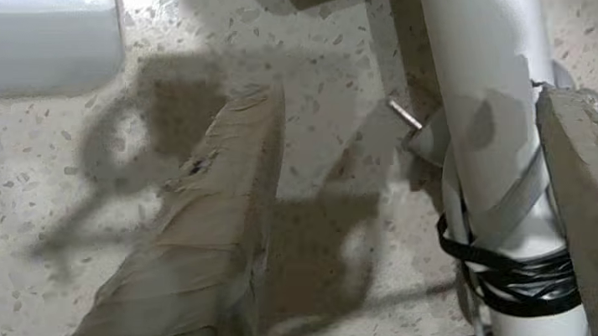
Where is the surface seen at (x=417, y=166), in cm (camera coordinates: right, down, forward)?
(5.0, -0.1, 22.5)

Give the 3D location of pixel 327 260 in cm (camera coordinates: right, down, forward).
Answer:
(1.3, 3.9, 23.4)

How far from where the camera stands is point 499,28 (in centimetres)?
14.5

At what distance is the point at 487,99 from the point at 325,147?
0.254 feet

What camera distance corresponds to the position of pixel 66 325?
0.743ft

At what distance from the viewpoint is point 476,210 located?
0.17 m

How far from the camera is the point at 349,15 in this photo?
0.642 feet

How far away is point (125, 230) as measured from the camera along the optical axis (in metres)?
0.21

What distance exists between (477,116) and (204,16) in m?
0.10

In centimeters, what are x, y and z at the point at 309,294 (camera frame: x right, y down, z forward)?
(0.5, 5.5, 24.0)

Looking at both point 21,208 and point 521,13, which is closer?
point 521,13

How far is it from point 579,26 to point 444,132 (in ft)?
0.27

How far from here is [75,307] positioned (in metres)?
0.22

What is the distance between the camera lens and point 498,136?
15.5 centimetres

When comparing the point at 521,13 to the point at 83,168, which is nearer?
the point at 521,13

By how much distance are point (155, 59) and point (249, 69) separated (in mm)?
32

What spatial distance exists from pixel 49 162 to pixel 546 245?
16.9cm

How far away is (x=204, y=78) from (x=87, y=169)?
53mm

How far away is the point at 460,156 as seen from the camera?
16.8cm

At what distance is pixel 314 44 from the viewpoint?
0.20 metres
